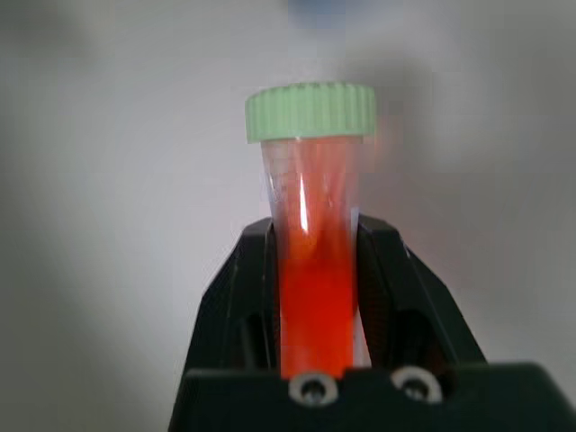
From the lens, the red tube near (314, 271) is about 88 millimetres away.
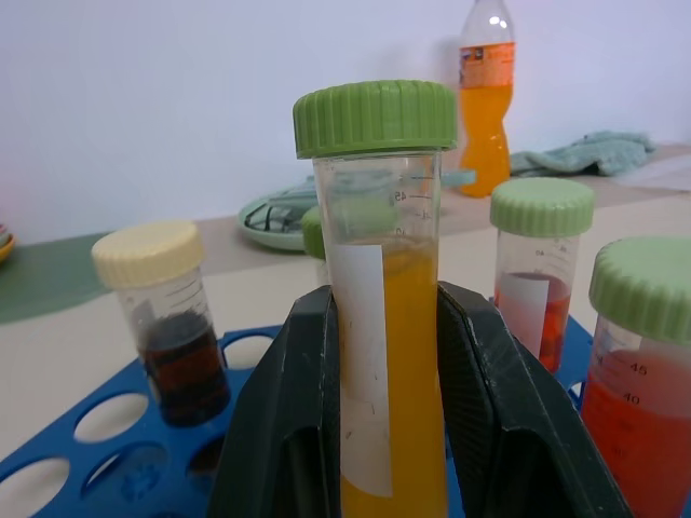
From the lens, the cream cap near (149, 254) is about 139 millimetres away.
